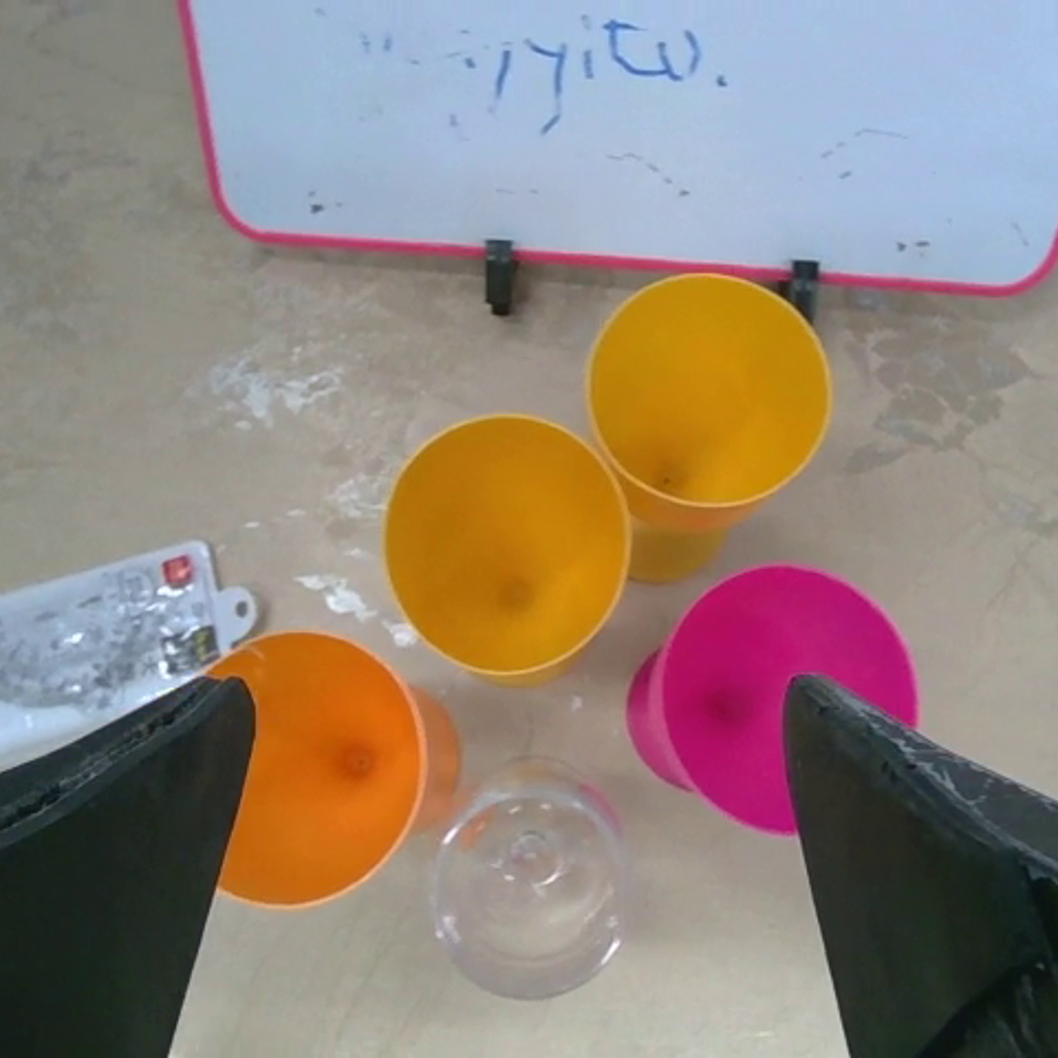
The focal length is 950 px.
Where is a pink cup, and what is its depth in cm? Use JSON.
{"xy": [779, 627], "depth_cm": 35.2}
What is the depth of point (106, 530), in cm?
46.9
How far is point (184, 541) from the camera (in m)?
0.469
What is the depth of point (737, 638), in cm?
36.6
